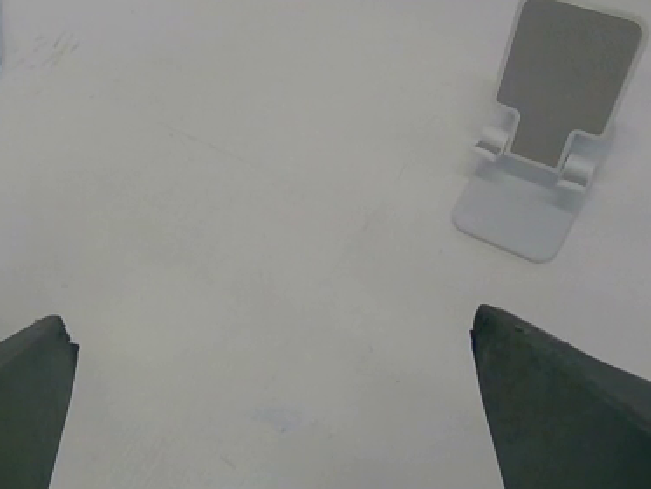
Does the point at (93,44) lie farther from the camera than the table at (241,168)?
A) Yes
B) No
A
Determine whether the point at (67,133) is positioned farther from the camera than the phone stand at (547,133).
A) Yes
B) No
A
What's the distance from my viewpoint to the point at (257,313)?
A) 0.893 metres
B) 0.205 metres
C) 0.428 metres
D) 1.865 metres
C
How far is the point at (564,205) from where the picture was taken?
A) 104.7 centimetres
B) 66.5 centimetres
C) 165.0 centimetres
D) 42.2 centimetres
D
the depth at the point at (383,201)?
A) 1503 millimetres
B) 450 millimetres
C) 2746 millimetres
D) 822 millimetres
B
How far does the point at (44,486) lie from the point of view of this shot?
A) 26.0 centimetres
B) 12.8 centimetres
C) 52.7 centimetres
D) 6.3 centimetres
B
